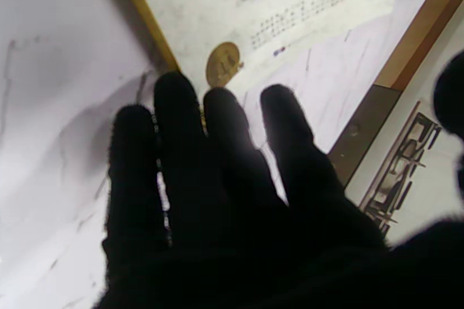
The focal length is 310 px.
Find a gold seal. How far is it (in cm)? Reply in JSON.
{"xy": [224, 64], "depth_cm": 16.8}
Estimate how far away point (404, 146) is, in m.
0.583
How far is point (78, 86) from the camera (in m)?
0.115
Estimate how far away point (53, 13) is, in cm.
9.8
